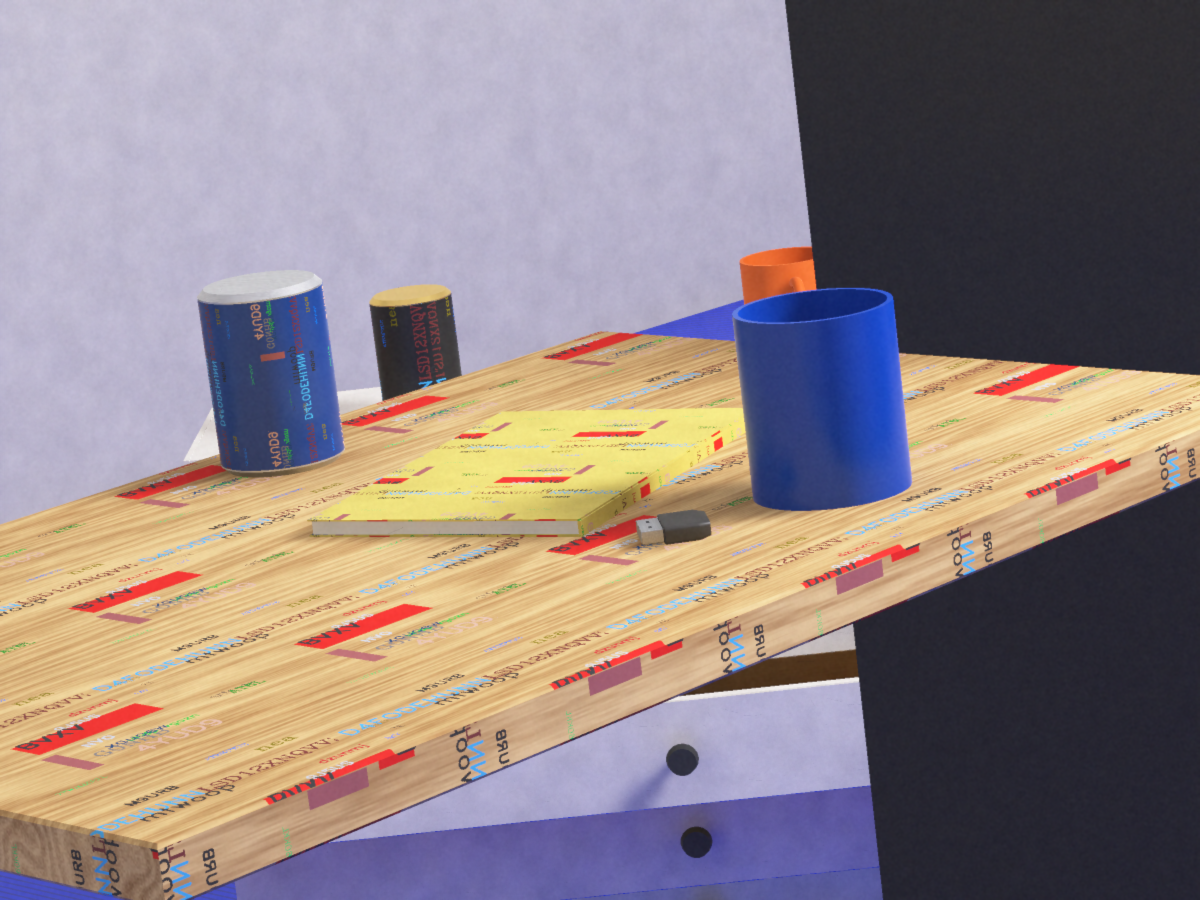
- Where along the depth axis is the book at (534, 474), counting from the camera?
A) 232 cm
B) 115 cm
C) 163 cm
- A
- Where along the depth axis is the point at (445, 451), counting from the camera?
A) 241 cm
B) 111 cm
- A
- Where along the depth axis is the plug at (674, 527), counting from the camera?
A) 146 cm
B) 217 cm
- B
